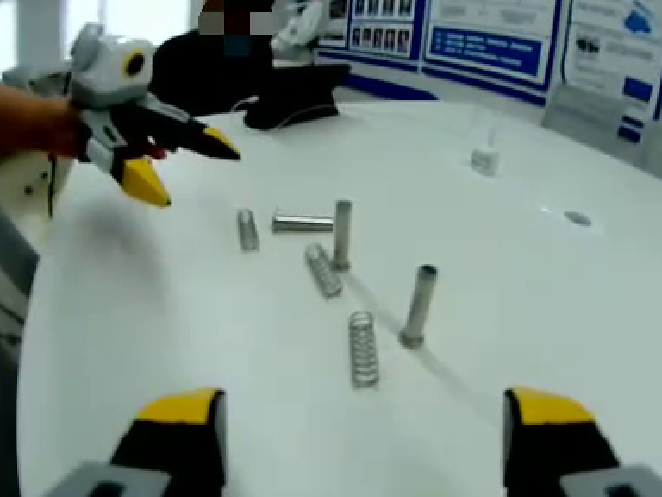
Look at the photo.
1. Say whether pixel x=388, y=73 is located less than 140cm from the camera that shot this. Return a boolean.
false
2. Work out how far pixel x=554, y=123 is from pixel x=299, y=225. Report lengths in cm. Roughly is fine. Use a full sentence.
The straight-line distance between pixel x=554, y=123 and pixel x=299, y=225 is 193cm.
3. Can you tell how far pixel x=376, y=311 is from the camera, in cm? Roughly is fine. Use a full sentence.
Looking through the camera, pixel x=376, y=311 is about 25cm away.
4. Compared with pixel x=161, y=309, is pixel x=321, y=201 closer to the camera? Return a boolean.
false
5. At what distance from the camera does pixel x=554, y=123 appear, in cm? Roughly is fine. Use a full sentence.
From the look of it, pixel x=554, y=123 is 165cm from the camera.
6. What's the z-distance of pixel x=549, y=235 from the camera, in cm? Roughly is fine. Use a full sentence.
The photo places pixel x=549, y=235 at a depth of 35cm.
